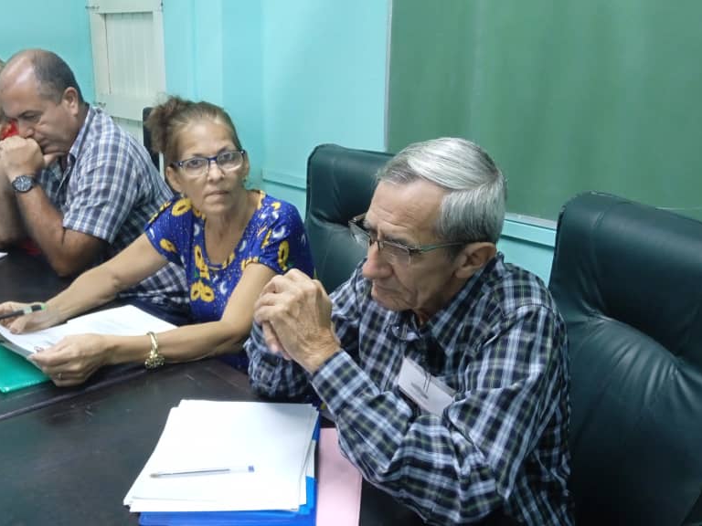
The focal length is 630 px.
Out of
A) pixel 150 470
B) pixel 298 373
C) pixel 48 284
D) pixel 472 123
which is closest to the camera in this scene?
pixel 150 470

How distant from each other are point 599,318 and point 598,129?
872 millimetres

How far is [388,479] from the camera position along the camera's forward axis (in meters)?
0.86

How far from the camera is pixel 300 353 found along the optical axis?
3.20 ft

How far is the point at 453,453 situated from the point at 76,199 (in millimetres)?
1498

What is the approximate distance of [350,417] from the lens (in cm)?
90

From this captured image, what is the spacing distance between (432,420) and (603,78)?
49.8 inches

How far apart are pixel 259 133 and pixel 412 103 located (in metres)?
0.99

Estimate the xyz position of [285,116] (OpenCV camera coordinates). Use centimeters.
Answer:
(-30, -67, 289)

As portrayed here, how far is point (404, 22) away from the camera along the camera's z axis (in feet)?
7.40

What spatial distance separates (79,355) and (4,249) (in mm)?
1165

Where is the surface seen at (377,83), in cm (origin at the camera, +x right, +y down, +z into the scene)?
(10, -69, 243)

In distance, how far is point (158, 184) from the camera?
82.3 inches

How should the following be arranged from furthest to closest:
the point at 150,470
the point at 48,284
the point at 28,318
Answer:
the point at 48,284 > the point at 28,318 > the point at 150,470

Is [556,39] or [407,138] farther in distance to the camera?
[407,138]

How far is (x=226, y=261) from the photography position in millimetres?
1618

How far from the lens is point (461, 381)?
1013 mm

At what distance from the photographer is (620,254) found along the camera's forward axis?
3.42 ft

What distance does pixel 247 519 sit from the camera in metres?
0.83

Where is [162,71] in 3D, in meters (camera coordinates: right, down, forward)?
(-1.02, -1.04, 3.38)

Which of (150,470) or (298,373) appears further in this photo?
(298,373)

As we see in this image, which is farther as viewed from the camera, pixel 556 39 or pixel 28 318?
pixel 556 39

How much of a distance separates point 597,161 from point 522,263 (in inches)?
15.0
